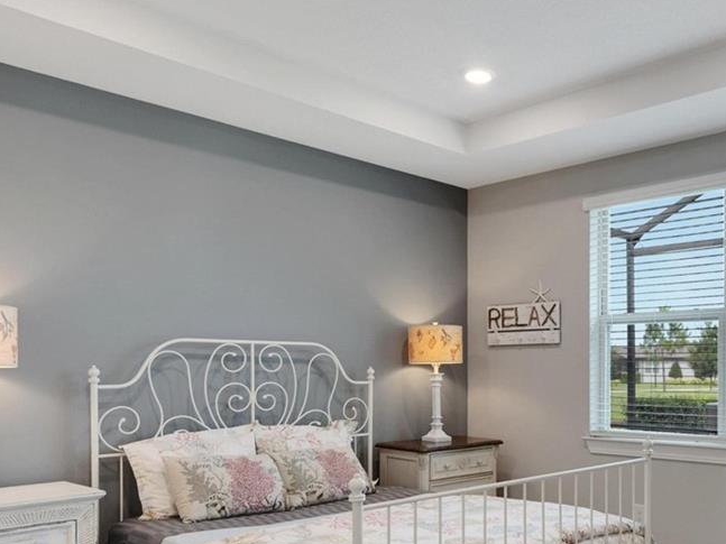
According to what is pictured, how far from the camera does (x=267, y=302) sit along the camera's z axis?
4450 mm

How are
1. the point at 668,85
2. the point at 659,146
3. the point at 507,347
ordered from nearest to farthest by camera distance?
the point at 668,85, the point at 659,146, the point at 507,347

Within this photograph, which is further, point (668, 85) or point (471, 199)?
point (471, 199)

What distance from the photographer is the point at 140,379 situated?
3.99 metres

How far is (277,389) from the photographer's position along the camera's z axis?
441 cm

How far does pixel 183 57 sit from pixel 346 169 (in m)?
1.43

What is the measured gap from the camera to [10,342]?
10.8 ft

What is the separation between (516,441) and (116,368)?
8.01 ft

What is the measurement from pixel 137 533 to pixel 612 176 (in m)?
3.14

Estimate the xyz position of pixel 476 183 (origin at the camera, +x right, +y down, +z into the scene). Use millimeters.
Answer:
(810, -596, 5261)

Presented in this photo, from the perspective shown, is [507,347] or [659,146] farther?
[507,347]

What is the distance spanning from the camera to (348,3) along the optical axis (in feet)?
10.7

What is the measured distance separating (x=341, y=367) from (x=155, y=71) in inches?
73.8

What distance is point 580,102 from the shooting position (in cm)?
394

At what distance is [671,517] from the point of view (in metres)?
3.91

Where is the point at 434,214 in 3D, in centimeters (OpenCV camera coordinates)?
(53, -37, 525)

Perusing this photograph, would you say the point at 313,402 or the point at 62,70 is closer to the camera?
the point at 62,70

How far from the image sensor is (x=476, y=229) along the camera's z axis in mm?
5347

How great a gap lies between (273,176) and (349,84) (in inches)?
28.9

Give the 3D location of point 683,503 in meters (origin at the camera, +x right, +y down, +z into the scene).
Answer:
(1.78, 1.28, 3.85)

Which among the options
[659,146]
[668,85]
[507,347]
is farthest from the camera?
[507,347]

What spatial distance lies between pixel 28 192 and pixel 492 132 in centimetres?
231

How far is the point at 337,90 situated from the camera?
4.06 meters
